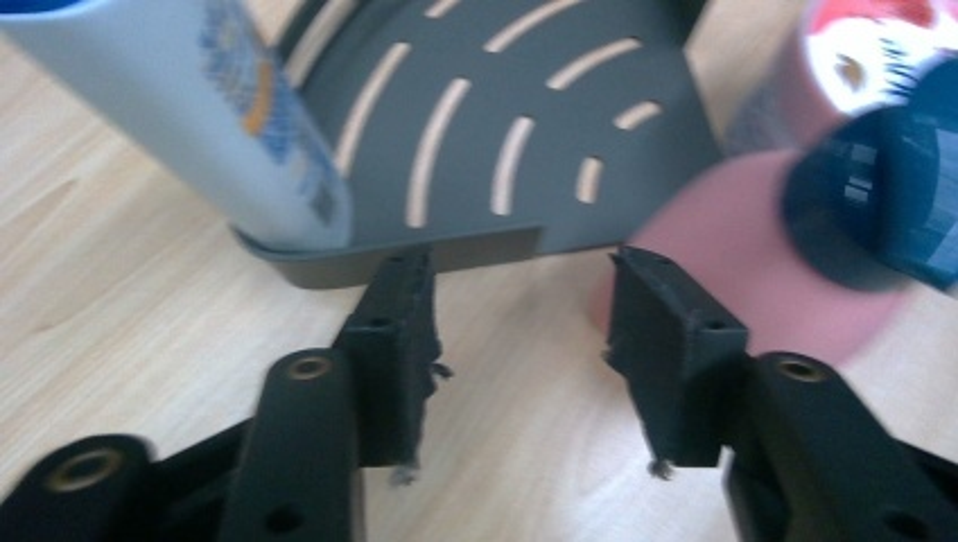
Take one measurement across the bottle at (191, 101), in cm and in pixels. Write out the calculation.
Actual span ≈ 4.2 cm
Opposite edges: (149, 152), (252, 28)
Apparent span = √((252 - 149)² + (152 - 28)²) = 161 px
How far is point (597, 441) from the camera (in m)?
0.200
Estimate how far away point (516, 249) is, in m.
0.207
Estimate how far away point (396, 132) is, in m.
0.245
